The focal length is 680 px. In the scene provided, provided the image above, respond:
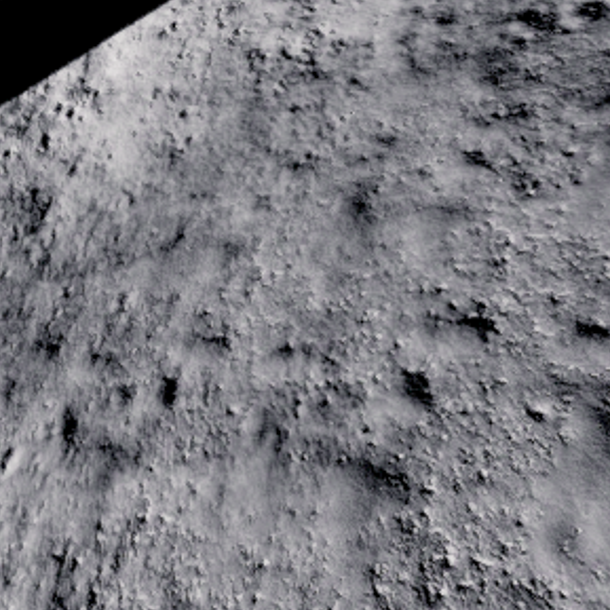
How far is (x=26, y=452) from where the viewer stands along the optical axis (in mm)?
10950

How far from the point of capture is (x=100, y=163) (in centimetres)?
1763

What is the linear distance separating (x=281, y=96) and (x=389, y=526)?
35.9 feet

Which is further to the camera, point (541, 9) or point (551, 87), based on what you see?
point (541, 9)

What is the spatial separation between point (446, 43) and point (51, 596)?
11528 mm

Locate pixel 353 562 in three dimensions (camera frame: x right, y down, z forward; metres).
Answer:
(0.48, 2.53, 6.85)

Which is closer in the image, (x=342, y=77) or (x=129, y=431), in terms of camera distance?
(x=129, y=431)

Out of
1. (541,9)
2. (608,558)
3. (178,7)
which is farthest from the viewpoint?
(178,7)

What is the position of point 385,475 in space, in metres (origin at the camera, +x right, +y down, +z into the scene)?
(0.85, 1.80, 7.34)

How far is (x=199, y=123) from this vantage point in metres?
16.4

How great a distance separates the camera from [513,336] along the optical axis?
765 centimetres

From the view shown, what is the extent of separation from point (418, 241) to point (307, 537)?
4350mm

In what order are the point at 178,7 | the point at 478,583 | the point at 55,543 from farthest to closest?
the point at 178,7 → the point at 55,543 → the point at 478,583

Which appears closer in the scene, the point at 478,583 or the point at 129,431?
the point at 478,583

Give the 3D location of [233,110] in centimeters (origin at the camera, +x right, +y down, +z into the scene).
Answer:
(-172, -469, 1594)

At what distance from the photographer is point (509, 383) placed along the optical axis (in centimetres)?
729

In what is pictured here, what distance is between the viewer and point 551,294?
777 centimetres

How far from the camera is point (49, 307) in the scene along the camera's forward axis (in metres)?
13.9

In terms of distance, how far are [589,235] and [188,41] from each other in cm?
1633

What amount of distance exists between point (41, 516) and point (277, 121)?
899cm

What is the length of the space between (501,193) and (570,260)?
1.80 metres

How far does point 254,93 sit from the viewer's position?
1598 cm

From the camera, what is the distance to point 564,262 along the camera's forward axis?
7983mm
